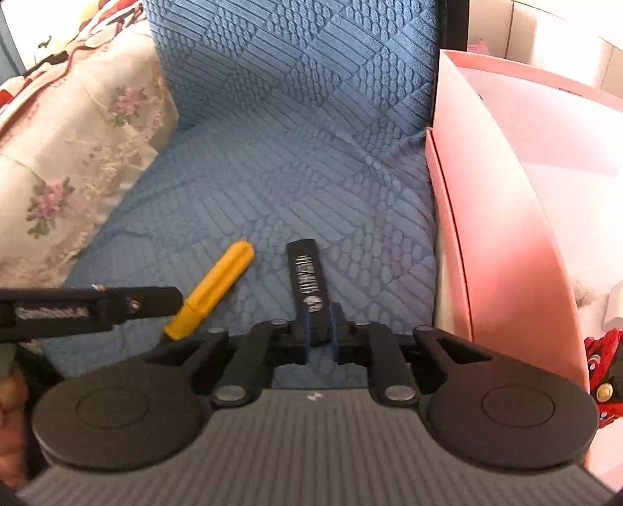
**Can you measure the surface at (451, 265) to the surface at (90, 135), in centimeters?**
The distance is about 40.6 centimeters.

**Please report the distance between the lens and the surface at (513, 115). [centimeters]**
About 22.0 centimeters from the camera.

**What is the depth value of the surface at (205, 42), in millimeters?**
The surface at (205, 42) sits about 283 millimeters away.

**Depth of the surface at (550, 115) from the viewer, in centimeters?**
It's about 20.4 centimeters away.

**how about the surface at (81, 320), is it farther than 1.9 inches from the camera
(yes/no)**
Yes.

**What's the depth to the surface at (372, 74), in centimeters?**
The surface at (372, 74) sits about 27.5 centimeters away.

